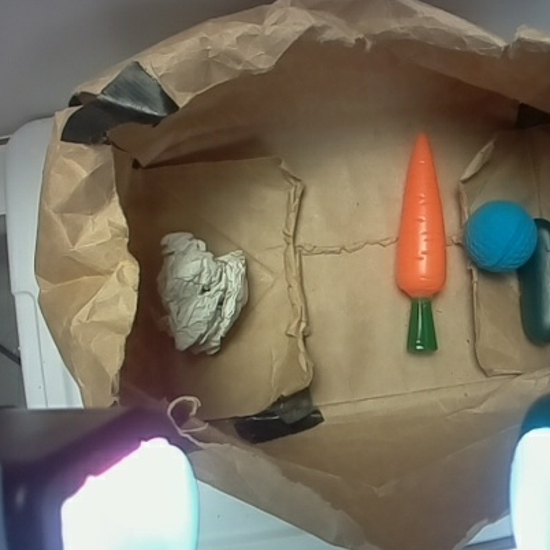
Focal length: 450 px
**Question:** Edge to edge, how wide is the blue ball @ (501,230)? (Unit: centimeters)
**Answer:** 3.7 centimeters

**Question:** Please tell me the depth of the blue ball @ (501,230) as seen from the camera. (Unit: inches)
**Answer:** Approximately 9.0 inches.

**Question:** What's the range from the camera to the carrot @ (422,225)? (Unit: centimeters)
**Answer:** Close to 24.7 centimeters.

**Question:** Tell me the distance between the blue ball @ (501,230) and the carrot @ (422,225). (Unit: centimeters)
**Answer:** Close to 4.2 centimeters.

